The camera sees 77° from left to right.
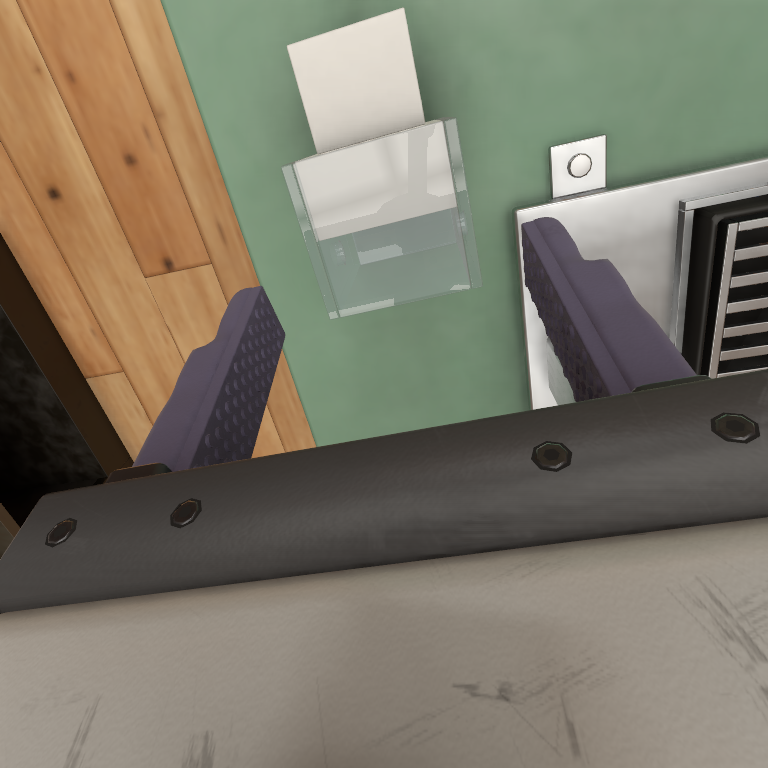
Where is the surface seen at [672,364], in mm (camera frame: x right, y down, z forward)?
(49, -3, 82)

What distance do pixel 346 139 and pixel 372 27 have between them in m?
0.032

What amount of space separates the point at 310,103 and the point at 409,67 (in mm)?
34

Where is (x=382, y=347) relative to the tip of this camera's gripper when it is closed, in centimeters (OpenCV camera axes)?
(-0.4, 1.2, 11.2)

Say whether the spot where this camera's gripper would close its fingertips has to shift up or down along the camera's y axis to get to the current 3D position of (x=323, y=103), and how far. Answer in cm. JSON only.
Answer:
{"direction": "up", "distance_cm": 6.1}

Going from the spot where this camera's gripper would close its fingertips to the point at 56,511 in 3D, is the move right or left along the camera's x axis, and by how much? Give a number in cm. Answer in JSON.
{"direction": "left", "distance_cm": 5.4}

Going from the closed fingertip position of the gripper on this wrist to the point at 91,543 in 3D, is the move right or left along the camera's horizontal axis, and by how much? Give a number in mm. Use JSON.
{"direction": "left", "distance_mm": 45}

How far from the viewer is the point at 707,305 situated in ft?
0.698

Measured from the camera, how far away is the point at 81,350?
1.148 m

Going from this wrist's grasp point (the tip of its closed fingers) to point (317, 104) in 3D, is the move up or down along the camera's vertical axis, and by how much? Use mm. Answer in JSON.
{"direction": "up", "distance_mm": 61}

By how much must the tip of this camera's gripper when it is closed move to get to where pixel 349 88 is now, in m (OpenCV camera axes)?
(-0.014, -0.064, 0.005)

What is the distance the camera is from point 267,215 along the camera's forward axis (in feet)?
0.757

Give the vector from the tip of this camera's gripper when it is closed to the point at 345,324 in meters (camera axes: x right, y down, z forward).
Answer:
(-0.023, 0.000, 0.106)

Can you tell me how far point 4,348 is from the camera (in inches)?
41.07

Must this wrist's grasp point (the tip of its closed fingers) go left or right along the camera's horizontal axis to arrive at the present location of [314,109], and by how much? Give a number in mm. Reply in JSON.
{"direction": "left", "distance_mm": 26}

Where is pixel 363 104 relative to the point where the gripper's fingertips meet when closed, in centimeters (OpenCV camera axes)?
(-1.0, -6.0, 0.7)

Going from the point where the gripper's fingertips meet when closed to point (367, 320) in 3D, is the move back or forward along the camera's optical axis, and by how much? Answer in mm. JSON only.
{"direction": "forward", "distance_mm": 104}

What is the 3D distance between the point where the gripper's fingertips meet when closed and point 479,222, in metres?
0.099

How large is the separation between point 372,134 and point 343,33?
2.9 cm

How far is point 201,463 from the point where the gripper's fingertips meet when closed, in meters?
0.080
